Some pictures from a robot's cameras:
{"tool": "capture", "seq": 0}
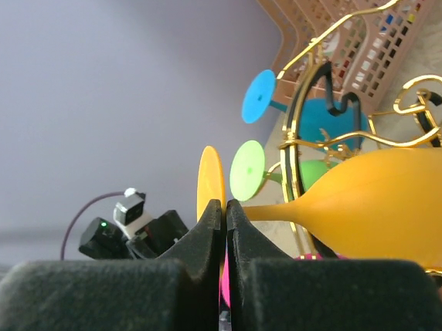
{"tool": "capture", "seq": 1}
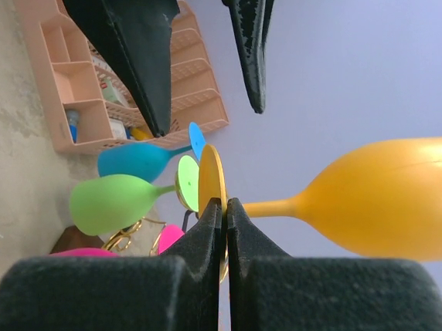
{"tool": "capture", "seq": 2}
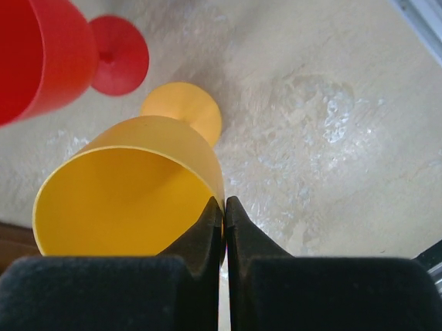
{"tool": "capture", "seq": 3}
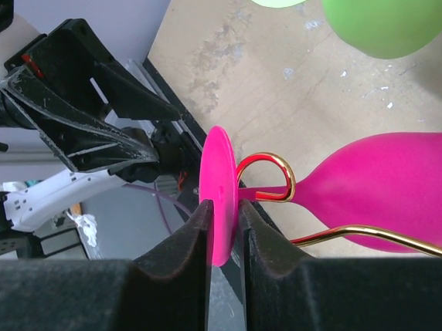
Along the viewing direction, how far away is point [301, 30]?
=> roughly 42.3 cm
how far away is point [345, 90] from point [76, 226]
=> roughly 91.5 cm
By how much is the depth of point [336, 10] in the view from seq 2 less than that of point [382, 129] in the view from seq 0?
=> 27.2 cm
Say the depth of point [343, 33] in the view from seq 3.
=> roughly 20.9 cm
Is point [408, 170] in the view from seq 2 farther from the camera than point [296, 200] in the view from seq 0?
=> yep
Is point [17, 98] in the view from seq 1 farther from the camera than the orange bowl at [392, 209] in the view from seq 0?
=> yep
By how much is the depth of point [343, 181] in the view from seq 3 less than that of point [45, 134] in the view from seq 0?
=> 59.6 cm
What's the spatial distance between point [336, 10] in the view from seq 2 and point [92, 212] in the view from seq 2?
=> roughly 25.8 cm
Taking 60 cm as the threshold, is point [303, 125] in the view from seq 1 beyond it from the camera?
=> yep
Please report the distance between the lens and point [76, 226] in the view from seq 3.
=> roughly 98.3 cm
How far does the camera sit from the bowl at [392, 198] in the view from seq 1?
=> roughly 15.3 cm
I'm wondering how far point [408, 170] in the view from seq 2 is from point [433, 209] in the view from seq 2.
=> roughly 5.3 cm
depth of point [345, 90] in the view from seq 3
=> roughly 38.3 cm
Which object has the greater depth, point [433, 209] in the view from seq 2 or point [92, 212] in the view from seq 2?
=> point [433, 209] in the view from seq 2
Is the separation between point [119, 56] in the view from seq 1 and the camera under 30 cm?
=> yep
